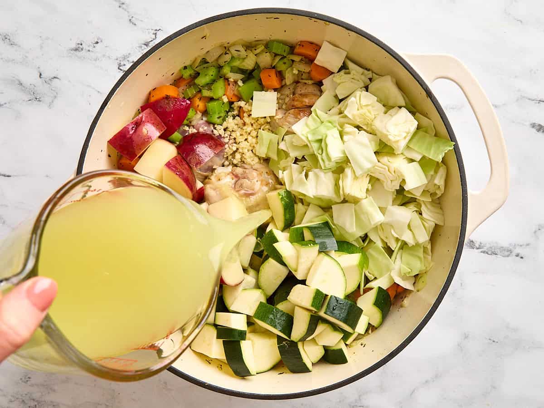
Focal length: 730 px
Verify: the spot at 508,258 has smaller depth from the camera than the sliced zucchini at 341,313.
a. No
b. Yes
a
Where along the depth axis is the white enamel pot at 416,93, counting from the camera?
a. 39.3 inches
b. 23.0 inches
b
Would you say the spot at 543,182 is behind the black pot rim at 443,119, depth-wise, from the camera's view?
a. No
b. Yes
b
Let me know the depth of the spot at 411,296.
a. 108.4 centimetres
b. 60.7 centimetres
b
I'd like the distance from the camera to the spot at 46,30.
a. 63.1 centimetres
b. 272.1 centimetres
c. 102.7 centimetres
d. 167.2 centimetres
a
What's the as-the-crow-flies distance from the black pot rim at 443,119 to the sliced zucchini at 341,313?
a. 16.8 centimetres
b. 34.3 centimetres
a
